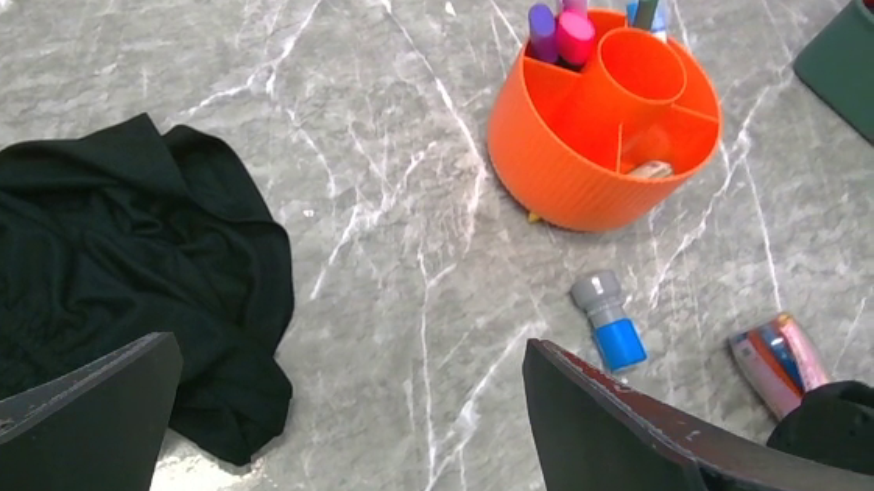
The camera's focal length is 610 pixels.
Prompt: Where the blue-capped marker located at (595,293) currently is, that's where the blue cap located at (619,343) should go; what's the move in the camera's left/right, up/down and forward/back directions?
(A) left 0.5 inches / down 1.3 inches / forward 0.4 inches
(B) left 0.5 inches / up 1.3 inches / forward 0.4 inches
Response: B

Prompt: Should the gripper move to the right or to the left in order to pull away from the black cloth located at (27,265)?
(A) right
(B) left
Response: A

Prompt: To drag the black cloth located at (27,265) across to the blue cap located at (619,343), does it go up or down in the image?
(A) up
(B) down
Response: B

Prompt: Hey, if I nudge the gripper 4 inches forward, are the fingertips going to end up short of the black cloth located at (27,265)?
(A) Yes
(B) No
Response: A

